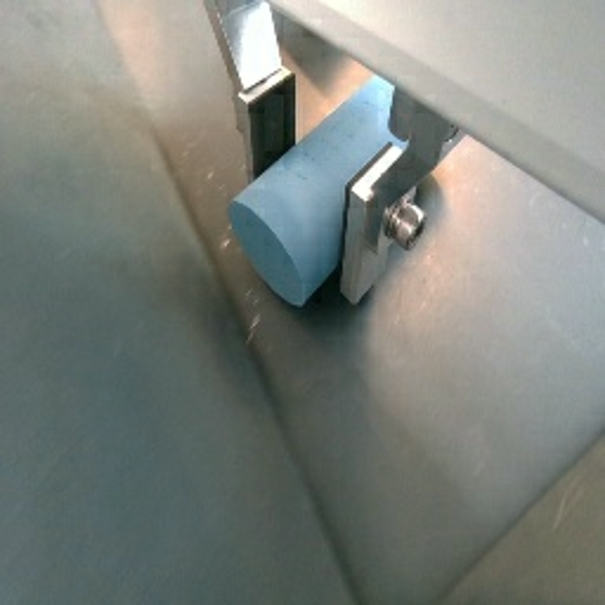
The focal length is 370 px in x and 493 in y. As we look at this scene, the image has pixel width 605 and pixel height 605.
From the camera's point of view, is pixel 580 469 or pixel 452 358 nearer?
pixel 580 469

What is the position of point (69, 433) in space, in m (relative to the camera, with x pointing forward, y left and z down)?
(0.075, 0.046, 0.020)

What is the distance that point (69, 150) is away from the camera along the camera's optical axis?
0.129 meters

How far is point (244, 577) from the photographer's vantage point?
8.0 cm

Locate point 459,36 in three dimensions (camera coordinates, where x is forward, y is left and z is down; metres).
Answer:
(0.063, -0.028, -0.034)

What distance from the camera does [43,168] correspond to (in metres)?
0.115

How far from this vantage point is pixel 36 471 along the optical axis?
0.067 m

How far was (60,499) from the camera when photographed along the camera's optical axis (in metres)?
0.067

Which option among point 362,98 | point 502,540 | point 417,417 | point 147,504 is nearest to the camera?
point 147,504

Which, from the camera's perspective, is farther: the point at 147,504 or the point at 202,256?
the point at 202,256

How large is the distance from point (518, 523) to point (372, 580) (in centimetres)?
4.3

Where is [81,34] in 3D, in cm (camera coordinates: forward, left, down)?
(19.4, 11.4, -10.7)

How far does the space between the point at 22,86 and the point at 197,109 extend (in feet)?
0.283

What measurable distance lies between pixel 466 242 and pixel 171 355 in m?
0.125

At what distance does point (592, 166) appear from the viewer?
2.20 inches

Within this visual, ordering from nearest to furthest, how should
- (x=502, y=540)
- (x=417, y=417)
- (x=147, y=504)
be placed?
1. (x=147, y=504)
2. (x=502, y=540)
3. (x=417, y=417)

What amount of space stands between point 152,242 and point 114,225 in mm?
13

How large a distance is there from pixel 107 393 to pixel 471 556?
0.349 ft

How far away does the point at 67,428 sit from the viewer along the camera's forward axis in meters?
0.075

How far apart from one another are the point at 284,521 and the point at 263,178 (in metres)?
0.088

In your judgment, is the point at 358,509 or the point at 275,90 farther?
the point at 275,90

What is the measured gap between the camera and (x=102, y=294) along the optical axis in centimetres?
10.1

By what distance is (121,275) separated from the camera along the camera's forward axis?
0.110 m
